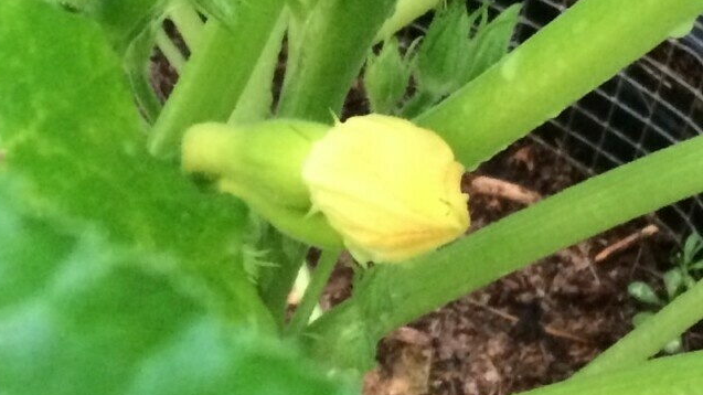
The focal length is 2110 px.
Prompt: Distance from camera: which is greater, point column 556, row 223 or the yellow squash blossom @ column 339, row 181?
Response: point column 556, row 223

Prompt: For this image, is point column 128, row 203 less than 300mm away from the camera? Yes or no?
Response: no

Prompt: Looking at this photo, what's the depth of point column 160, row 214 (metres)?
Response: 0.704

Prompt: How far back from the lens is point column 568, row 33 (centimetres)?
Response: 71.0

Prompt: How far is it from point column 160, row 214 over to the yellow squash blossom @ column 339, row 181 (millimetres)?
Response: 62

